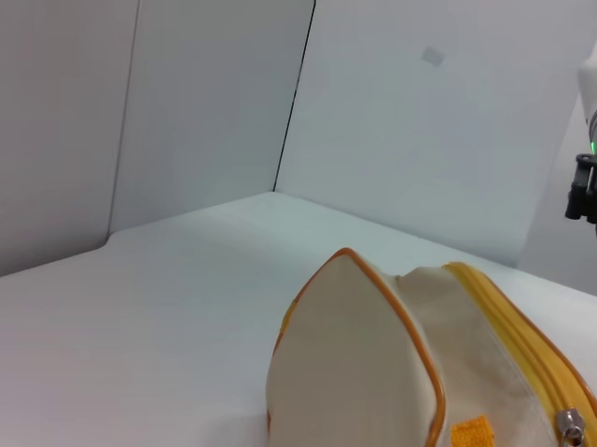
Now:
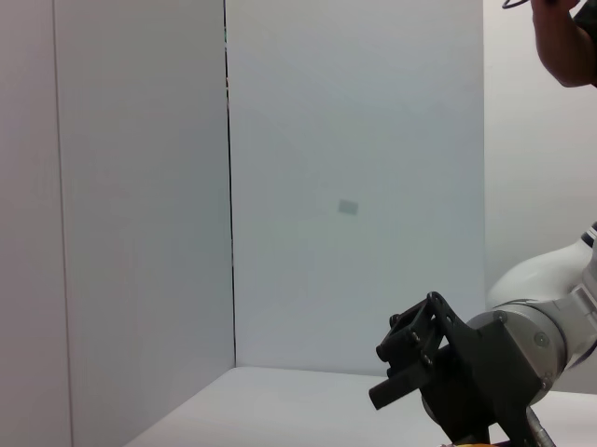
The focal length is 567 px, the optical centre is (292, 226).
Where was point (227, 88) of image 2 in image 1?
out of view
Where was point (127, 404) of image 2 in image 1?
[169, 184]
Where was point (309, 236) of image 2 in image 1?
[382, 77]
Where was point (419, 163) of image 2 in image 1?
[526, 24]
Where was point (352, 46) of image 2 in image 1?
out of view
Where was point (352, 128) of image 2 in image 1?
out of view
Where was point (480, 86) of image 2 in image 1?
out of view
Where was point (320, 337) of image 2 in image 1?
[363, 183]
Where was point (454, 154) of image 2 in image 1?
[568, 22]
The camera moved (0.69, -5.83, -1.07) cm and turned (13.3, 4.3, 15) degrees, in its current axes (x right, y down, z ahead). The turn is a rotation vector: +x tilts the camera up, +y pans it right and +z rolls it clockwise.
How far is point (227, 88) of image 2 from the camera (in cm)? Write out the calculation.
Same point in image 1: out of view, so can't triangulate
Depth ~ 96.3 cm
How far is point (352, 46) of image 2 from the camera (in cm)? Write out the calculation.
Same point in image 1: out of view, so can't triangulate
Depth ~ 89.6 cm
